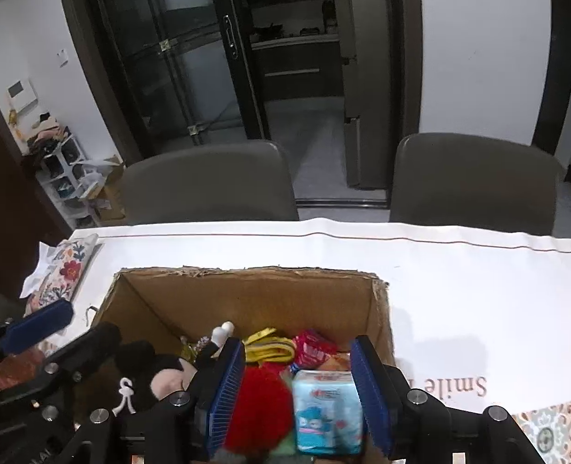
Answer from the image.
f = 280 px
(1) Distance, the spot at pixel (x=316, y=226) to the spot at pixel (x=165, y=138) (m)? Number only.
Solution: 1.37
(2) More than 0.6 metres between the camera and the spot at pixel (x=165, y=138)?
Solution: Yep.
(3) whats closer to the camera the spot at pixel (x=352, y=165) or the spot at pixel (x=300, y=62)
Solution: spot at pixel (x=352, y=165)
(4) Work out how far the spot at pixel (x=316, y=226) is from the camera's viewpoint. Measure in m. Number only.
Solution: 0.44
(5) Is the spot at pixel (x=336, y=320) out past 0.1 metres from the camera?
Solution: Yep.
